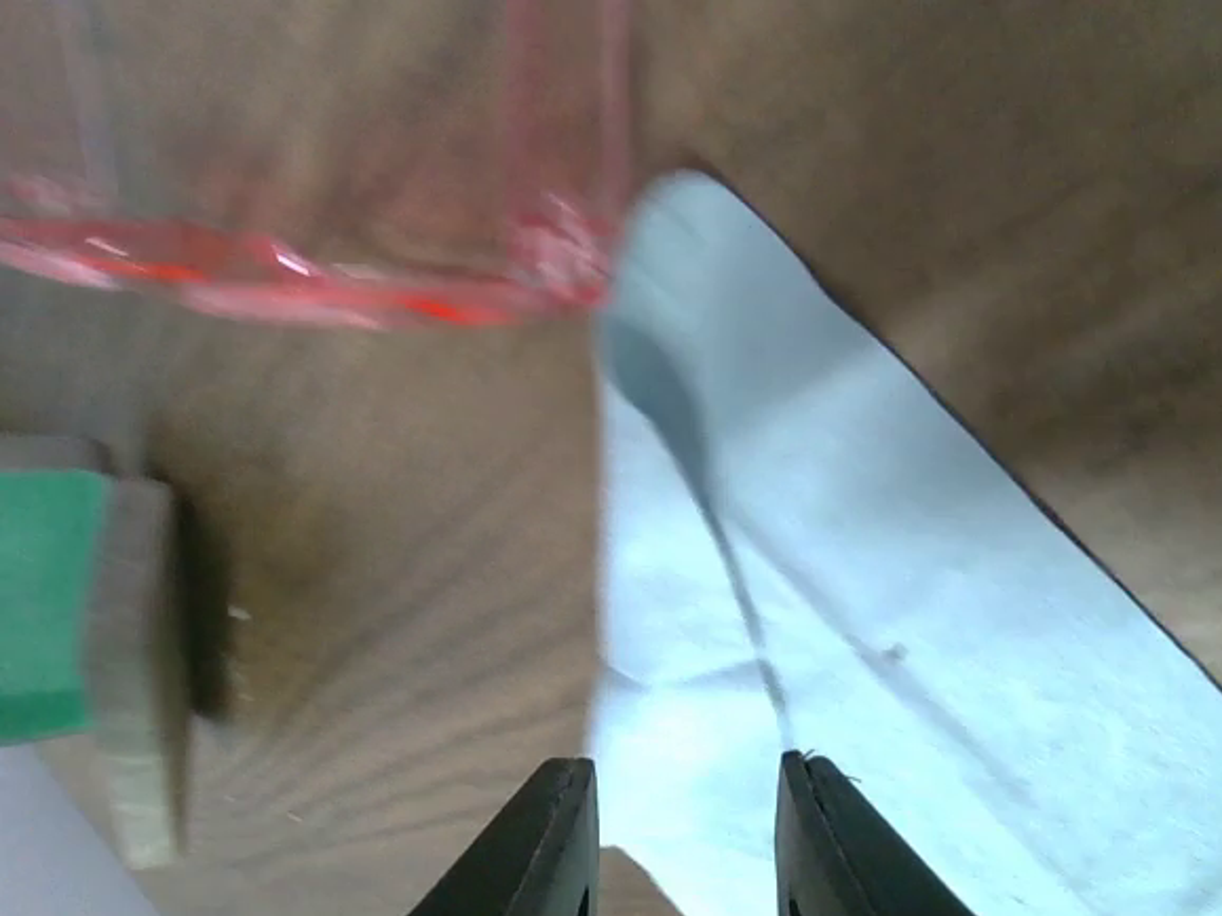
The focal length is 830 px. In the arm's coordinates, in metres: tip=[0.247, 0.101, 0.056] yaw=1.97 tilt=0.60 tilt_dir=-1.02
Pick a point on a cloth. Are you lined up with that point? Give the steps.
Cloth: pixel (832, 579)
Going straight down, the gripper lands at: (855, 601)
Gap right in the picture ≈ -0.004 m
Gap up in the picture ≈ 0.003 m
Picture right, in the arm's axes = (cos(yaw), sin(yaw)) = (cos(1.97), sin(1.97)) = (-0.389, 0.921)
Picture up, in the arm's axes = (-sin(yaw), cos(yaw)) = (-0.921, -0.389)
Move = gap right × picture right + gap up × picture up = -0.004 × (-0.389, 0.921) + 0.003 × (-0.921, -0.389) = (-0.001, -0.005) m
Goal = tip + move = (0.247, 0.101) + (-0.001, -0.005) = (0.246, 0.096) m
Distance to move = √((-0.001)² + (-0.005)²) = 0.005 m
Lined up (within 0.02 m)? 0.005 < 0.02, so yes
